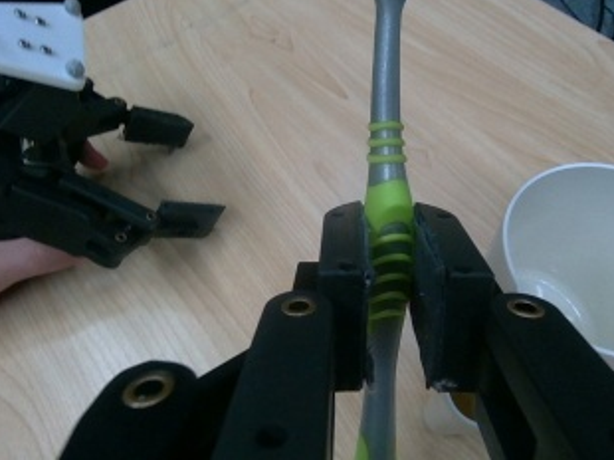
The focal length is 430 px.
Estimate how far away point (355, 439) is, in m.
0.209
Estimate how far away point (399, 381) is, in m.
0.221
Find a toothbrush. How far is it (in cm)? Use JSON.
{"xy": [389, 215], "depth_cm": 9.8}
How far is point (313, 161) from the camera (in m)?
0.295
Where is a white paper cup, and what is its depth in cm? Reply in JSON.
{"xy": [450, 423], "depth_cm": 18.5}
